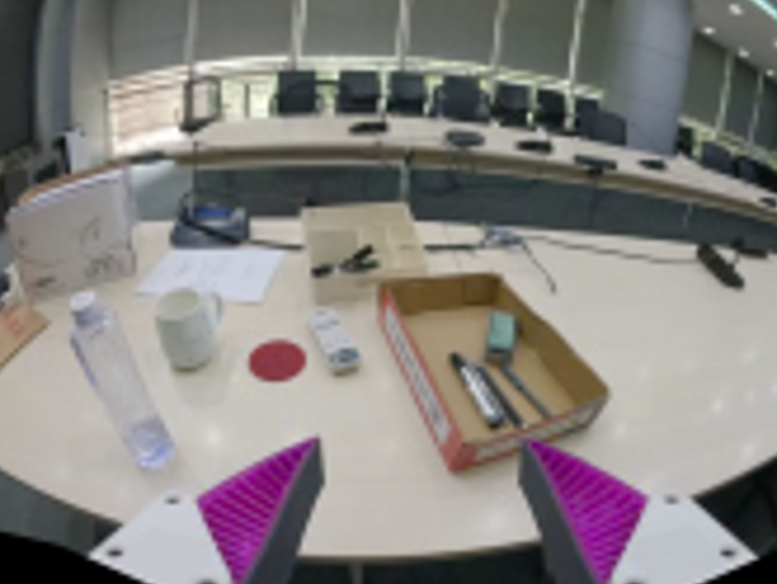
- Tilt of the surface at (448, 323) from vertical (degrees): 88
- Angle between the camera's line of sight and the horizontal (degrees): 32
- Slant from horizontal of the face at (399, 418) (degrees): 0
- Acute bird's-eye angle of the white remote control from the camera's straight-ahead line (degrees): 23
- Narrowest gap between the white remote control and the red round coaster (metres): 0.03
